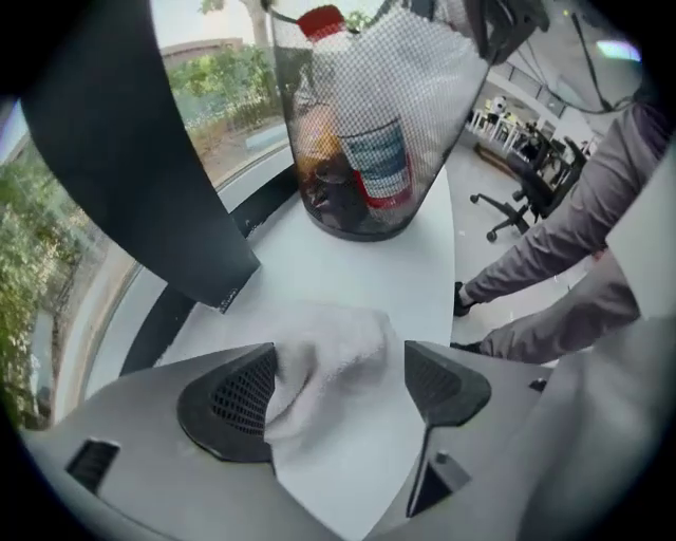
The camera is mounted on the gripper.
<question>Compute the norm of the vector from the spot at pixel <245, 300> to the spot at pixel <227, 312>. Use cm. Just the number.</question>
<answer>2.6</answer>
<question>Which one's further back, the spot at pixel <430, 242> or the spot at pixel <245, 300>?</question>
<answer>spot at pixel <430, 242></answer>
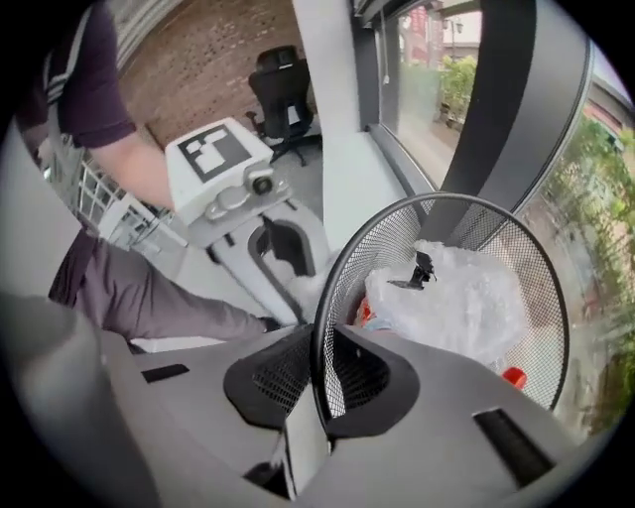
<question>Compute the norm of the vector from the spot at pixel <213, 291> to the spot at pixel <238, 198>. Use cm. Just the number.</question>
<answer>109.2</answer>
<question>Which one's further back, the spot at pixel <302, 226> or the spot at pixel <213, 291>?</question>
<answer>spot at pixel <213, 291></answer>
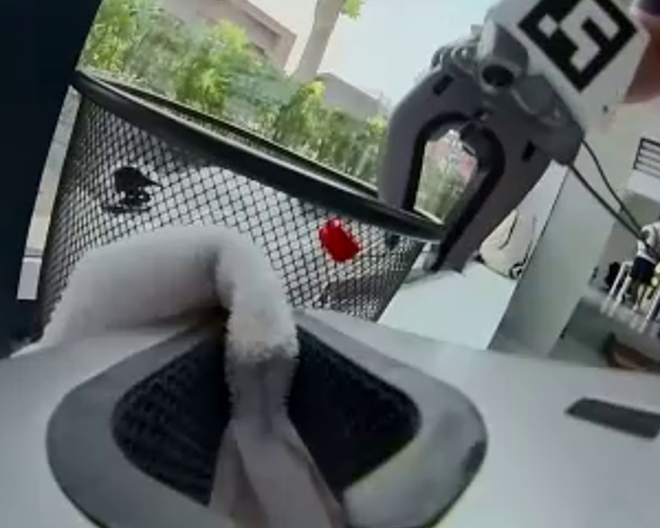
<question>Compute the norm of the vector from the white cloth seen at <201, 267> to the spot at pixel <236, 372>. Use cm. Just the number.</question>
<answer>3.2</answer>
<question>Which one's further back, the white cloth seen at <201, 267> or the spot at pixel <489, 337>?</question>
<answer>spot at pixel <489, 337></answer>
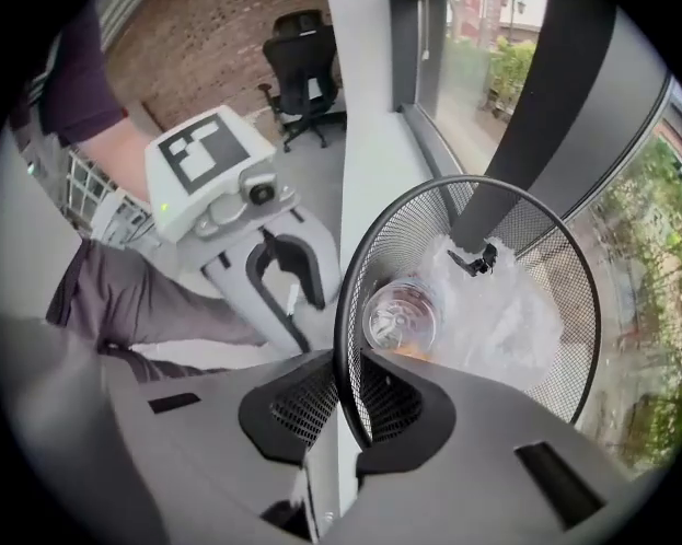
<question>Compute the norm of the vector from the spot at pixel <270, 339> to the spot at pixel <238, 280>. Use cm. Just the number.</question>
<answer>4.6</answer>
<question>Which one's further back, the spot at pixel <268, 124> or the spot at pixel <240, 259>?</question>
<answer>spot at pixel <268, 124></answer>
